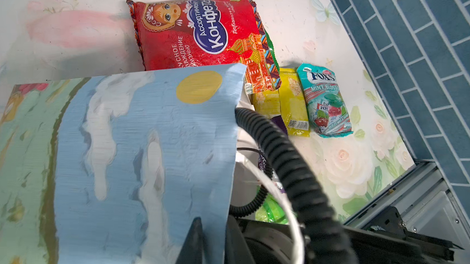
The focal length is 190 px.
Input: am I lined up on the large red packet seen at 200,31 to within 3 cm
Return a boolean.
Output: false
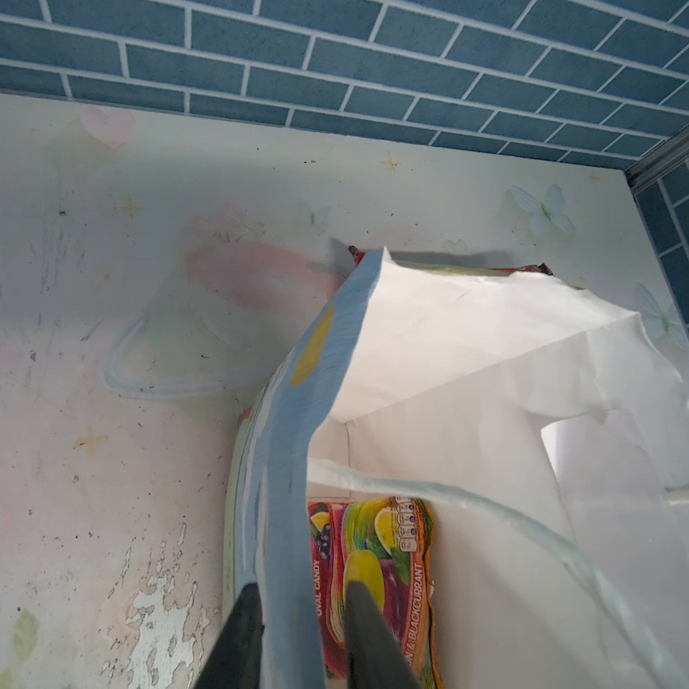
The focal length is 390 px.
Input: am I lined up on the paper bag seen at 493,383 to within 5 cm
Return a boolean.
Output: false
